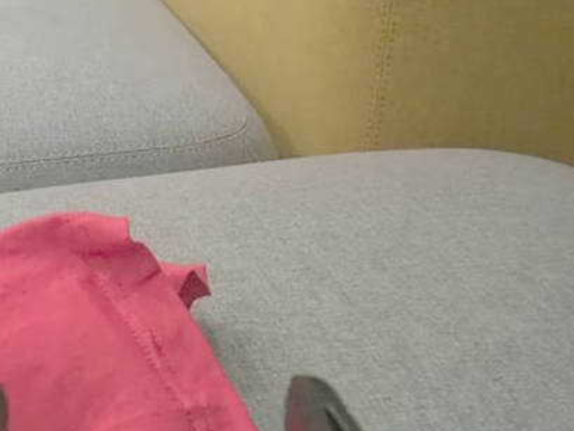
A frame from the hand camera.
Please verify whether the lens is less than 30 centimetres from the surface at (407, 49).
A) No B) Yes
A) No
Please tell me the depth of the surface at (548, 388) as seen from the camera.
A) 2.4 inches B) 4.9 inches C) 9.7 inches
C) 9.7 inches
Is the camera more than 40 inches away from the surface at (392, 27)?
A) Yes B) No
B) No
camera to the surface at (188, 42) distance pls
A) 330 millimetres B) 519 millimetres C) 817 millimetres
C) 817 millimetres
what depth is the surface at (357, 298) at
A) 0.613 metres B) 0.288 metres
B) 0.288 metres
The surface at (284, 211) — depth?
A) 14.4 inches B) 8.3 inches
A) 14.4 inches
